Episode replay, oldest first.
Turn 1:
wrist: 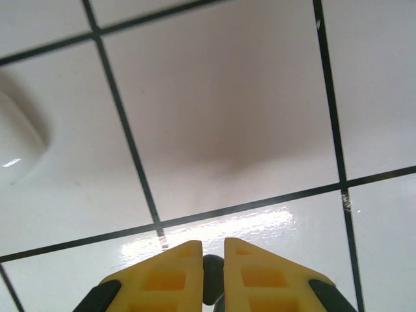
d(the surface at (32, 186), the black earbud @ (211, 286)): 10.9cm
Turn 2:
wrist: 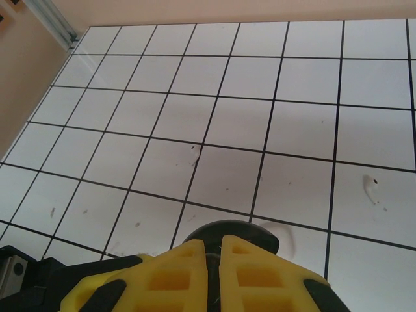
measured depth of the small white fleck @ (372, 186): 33.6cm
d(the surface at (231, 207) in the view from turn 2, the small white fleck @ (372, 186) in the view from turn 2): 18.9cm
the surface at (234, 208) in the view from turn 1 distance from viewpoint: 13.6cm
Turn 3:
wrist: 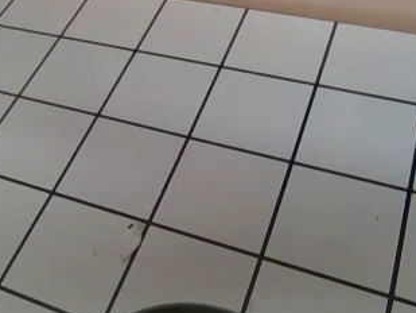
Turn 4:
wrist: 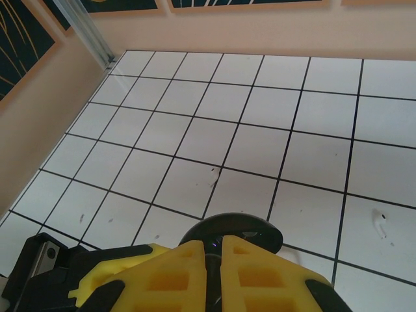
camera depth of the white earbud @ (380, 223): 35.0cm
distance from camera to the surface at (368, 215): 35.9cm
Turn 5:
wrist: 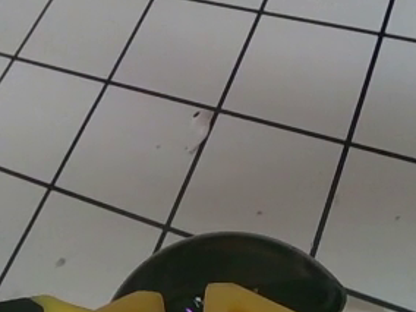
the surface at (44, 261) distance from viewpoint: 41.5cm
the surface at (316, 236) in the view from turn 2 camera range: 32.4cm
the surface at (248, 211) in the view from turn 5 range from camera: 40.7cm
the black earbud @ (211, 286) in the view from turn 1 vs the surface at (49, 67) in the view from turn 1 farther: the surface at (49, 67) in the view from turn 1
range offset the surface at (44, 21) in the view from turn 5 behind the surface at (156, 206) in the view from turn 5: 10.2cm
